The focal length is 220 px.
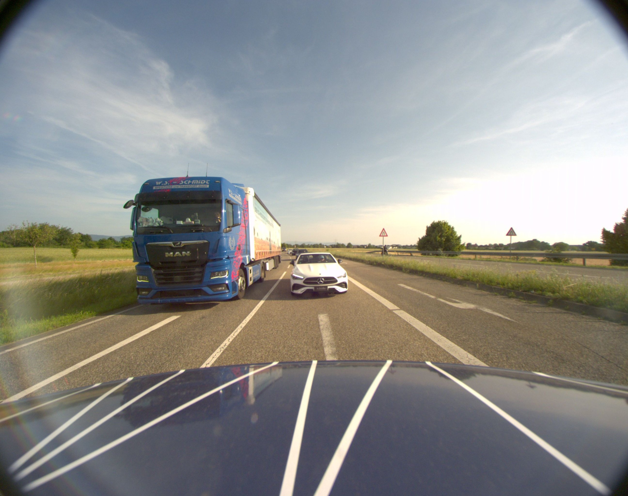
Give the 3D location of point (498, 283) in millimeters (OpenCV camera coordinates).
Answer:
(6065, 1099, 7316)

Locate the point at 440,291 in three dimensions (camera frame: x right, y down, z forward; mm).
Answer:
(4455, 1461, 7867)

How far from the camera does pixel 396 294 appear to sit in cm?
762

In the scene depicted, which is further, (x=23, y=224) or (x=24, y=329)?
(x=23, y=224)

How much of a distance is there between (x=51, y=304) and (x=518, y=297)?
14.2m

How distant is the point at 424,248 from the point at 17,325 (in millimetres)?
38959

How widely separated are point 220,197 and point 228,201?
626mm

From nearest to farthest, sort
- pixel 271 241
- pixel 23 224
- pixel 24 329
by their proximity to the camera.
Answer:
pixel 24 329 → pixel 271 241 → pixel 23 224

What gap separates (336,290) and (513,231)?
65.0ft

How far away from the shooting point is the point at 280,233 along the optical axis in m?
21.1

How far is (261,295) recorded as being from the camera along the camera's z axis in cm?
806

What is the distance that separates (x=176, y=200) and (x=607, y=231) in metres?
31.5

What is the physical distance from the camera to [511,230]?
60.4 ft

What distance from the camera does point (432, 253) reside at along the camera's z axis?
2783 cm

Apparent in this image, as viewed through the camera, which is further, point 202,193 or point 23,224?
point 23,224

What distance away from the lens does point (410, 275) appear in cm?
1206

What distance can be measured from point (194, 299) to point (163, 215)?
2.95 m

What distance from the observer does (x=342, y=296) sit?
7.40 metres

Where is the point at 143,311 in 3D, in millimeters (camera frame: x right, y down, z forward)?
(-5109, 1801, 6557)

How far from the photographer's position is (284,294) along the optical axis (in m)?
8.14

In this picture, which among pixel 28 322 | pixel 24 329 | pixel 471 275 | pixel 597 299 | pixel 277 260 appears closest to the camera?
pixel 597 299

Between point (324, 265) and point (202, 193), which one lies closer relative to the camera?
point (202, 193)

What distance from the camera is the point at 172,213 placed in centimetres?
740
